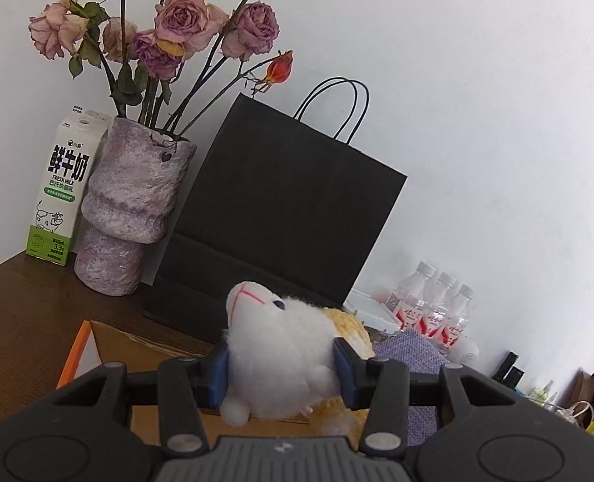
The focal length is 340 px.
Comparing the cardboard box located at (81, 356) and the purple vase located at (129, 211), the more distant object is the purple vase.
The distance from the camera to point (136, 291) is 18.9 inches.
In this image, the depth of the milk carton located at (61, 193) is roughly 15.6 inches.
Comparing point (368, 159) and point (451, 207), the smaller distance from the camera belongs to point (368, 159).
The estimated depth of the black paper bag located at (288, 211) from the camera is 17.5 inches.
The range from the camera to point (194, 436) is 2.3 inches.
The z-distance from the camera to point (153, 67) is 12.1 inches.
